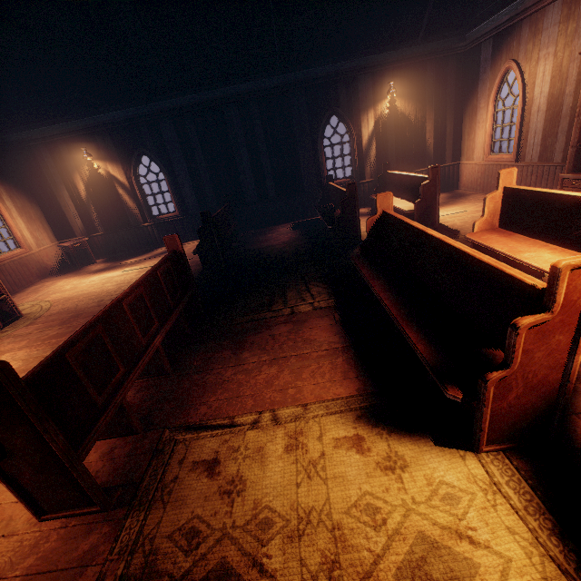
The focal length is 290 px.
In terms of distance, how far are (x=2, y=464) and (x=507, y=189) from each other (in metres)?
5.83

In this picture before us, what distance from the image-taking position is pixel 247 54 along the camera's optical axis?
7.87 metres

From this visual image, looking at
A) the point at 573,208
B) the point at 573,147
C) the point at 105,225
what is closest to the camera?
the point at 573,208

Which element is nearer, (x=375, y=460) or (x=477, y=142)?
(x=375, y=460)

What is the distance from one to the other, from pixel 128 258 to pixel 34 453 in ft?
29.1

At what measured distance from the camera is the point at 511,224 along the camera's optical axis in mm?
4035

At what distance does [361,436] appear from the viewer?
2.19 m

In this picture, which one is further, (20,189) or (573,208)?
(20,189)

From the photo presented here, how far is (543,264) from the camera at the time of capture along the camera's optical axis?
306cm

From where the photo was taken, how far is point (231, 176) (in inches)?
370

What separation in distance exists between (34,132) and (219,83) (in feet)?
18.7

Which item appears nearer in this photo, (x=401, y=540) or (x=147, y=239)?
(x=401, y=540)

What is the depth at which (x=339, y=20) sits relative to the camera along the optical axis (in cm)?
746

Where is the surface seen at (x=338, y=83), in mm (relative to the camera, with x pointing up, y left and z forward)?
(6042, -1388, 8461)

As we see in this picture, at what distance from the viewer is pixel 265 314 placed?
167 inches

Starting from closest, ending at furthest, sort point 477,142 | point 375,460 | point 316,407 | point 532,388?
1. point 532,388
2. point 375,460
3. point 316,407
4. point 477,142

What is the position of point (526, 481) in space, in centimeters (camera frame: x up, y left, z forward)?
(-115, -142, 175)

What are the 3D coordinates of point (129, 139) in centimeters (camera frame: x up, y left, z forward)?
(462, 492, 888)

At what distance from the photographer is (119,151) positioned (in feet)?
29.5

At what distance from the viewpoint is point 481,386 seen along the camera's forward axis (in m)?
1.72

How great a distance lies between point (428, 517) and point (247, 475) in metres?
1.18

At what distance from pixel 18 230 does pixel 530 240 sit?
12329 mm

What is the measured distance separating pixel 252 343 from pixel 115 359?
154cm
